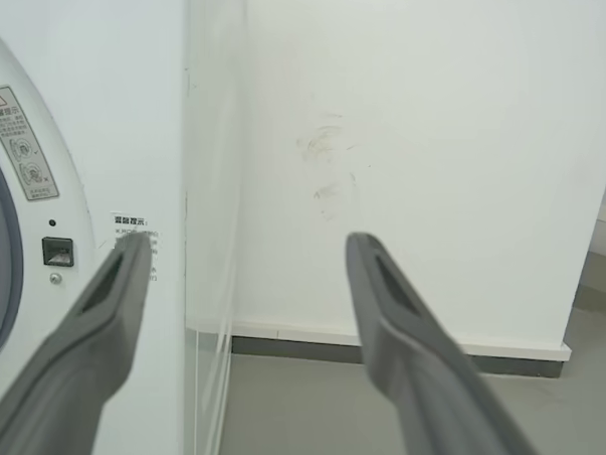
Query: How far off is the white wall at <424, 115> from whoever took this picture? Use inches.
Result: 36.5 inches.
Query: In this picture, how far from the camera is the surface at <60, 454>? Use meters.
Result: 0.066 meters.
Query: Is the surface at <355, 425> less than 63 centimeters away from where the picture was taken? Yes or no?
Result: No.
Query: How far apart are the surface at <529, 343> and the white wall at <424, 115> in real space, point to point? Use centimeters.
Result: 53.2 centimeters.
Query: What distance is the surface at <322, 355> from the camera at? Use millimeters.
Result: 1091 millimeters.
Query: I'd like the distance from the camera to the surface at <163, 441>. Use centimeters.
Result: 39.4 centimeters.
